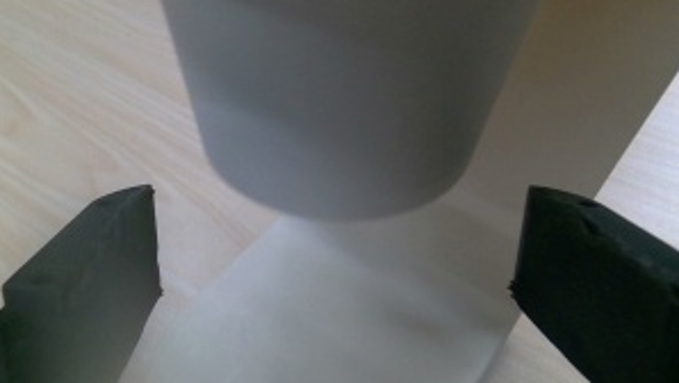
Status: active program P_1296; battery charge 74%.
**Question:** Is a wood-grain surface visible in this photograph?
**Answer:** Yes, a light wood-grain surface is visible.

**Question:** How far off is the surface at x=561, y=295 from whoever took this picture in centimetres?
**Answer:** That's 8.9 cm.

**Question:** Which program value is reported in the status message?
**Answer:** P_1296

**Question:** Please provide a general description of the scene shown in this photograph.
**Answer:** A smooth grey object with a rounded lower edge, resembling a cup, occupies the top centre of the view. Below it lie a pale, flat surface and a light wood-grain surface. Two dark gripper fingers extend into the frame from the left and right sides.

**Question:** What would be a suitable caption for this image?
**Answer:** Grey cup-like object between dark gripper fingers

